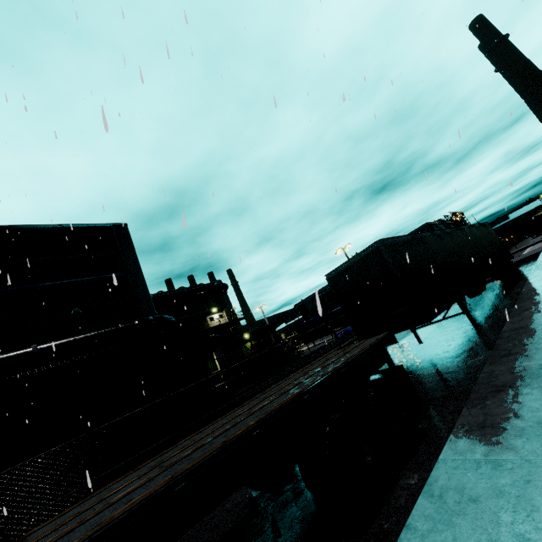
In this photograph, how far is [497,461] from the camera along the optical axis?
2.68 m

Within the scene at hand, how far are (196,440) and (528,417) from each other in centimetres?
427

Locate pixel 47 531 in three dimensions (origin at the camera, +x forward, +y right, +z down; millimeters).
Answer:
(2977, -2451, 2860)

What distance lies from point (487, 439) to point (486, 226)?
19435mm

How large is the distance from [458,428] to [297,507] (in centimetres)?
277

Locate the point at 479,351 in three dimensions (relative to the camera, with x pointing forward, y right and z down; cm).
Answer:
(737, 568, 220)

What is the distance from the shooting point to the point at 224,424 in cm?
441

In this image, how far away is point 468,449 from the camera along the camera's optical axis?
305cm

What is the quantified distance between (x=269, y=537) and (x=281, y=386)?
221 centimetres

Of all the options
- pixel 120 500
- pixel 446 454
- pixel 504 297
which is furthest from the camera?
pixel 504 297

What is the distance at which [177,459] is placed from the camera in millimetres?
3488

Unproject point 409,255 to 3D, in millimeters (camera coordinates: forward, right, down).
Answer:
(9266, 4734, -536)

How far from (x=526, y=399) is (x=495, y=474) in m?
1.50

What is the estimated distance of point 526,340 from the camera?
17.4 ft

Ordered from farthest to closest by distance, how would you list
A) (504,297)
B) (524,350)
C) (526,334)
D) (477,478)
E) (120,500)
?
(504,297) → (526,334) → (524,350) → (120,500) → (477,478)

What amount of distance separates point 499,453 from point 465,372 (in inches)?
173

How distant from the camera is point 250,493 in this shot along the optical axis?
18.1ft

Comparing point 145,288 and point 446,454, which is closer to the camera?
point 446,454

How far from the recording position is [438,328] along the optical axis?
13117 mm

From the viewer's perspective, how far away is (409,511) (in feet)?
10.6

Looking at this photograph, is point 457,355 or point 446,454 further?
point 457,355

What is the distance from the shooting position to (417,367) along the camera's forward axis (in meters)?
8.58

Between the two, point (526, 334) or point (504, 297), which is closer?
point (526, 334)
